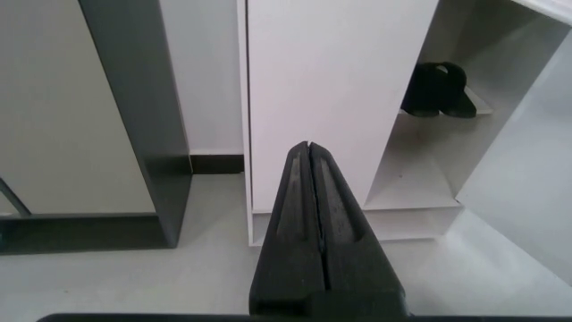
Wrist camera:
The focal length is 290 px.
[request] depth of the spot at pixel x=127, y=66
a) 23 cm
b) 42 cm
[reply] b
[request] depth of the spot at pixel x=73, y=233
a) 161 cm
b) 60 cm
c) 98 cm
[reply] b
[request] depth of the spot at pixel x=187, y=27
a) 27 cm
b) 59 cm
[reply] b
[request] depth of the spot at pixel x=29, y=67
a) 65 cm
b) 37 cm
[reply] b
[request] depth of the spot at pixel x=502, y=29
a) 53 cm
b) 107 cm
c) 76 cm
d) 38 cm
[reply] a
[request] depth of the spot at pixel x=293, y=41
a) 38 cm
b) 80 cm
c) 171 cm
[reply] a
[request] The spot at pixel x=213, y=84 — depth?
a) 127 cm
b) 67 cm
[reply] b
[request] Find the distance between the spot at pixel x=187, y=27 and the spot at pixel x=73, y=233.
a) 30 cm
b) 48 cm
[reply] b
